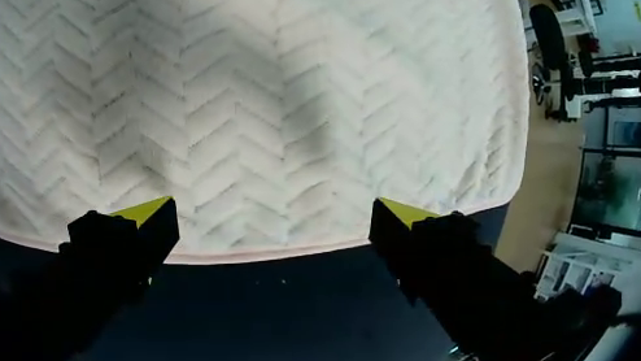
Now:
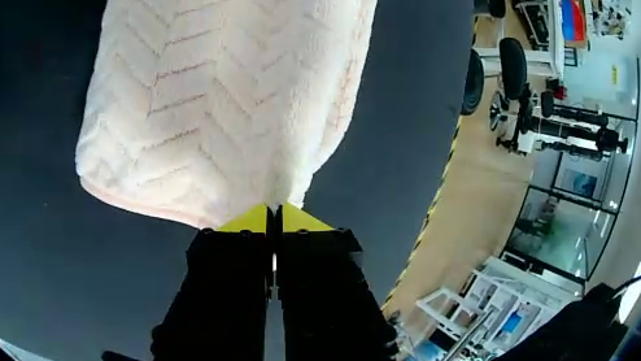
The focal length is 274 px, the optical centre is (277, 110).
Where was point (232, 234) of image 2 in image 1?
on the gripper
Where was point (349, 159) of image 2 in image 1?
hidden
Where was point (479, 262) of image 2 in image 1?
[548, 242]
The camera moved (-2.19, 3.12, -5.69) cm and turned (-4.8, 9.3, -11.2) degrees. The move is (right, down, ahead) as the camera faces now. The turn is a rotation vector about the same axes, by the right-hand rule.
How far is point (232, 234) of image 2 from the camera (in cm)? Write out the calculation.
Match in image 1: it moves with the camera, so can't triangulate
Depth ≈ 8.2 cm
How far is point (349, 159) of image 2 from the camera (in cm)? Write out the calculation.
Match in image 1: hidden, so can't triangulate
Depth ≈ 24.9 cm
